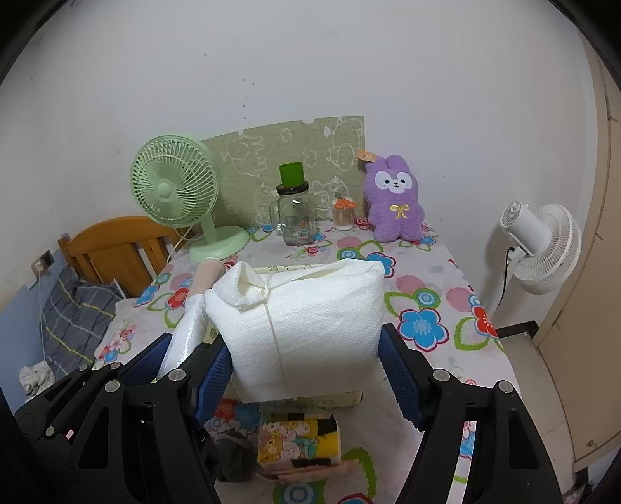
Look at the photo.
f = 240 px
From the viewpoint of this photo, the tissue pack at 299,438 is 17.2 cm away.
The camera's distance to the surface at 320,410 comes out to 23.7 cm.
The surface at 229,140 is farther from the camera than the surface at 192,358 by 47.3 cm.
